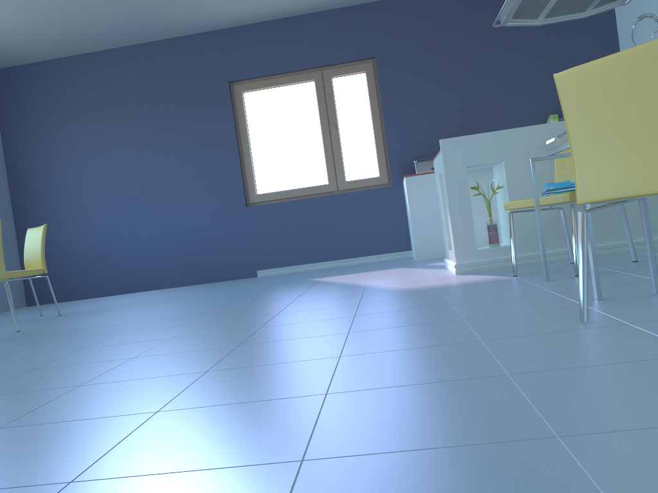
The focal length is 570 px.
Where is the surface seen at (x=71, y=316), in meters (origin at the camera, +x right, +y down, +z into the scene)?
(-1.84, 0.50, 4.07)

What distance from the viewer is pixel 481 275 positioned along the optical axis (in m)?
3.12

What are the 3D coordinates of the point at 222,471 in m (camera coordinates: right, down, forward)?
(-0.17, 0.35, 0.89)

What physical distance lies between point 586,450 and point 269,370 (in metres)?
0.91

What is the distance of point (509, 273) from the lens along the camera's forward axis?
307 centimetres

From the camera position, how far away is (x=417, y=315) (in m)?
2.11

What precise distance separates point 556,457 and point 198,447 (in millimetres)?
596

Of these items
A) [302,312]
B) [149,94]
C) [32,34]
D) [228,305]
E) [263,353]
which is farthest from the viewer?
[149,94]

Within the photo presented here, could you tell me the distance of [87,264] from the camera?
5913 mm

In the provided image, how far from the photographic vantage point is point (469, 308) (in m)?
2.11

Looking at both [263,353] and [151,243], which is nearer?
[263,353]

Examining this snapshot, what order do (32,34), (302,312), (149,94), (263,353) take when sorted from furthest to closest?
(149,94)
(32,34)
(302,312)
(263,353)

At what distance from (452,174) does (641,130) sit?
6.28ft

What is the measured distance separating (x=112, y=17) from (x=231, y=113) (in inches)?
52.6

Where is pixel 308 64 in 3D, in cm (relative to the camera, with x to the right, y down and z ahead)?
(-21, -179, 560)

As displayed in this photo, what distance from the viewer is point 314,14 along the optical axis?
5.57 meters

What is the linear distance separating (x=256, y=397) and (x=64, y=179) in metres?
5.38

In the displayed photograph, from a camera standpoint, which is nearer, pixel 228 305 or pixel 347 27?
pixel 228 305

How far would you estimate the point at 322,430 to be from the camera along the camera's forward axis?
3.34ft

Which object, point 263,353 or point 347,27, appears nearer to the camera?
point 263,353

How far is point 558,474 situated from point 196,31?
5702mm

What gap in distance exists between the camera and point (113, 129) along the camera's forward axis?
5827mm

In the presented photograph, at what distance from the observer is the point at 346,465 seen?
2.80 ft
